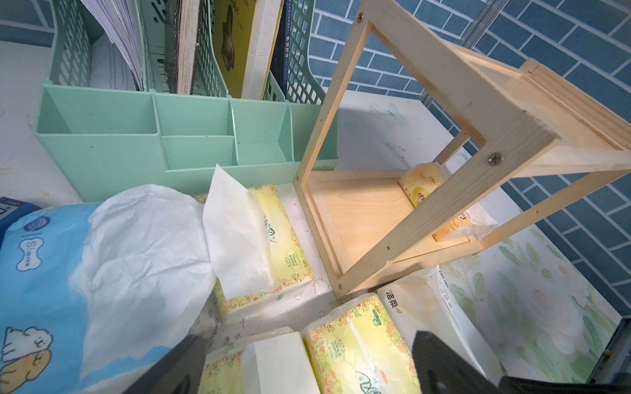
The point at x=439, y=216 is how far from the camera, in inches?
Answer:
around 5.8 in
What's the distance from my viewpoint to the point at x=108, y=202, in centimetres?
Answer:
around 18.2 cm
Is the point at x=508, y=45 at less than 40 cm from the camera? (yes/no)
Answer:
no
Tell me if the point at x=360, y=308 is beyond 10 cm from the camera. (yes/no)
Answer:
yes
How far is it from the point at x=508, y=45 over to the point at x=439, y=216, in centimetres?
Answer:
around 76.1 cm
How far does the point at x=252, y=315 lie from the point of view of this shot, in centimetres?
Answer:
around 23.1 cm
